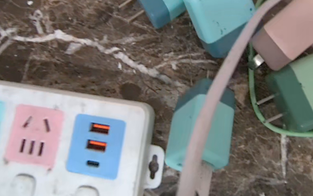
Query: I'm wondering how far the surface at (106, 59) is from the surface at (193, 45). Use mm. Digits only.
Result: 70
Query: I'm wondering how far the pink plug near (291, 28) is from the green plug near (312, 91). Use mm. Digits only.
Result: 42
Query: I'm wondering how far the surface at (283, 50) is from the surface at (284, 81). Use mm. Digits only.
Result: 21
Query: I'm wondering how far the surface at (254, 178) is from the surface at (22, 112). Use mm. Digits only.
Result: 165
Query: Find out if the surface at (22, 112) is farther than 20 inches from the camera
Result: no
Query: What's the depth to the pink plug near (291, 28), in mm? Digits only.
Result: 160
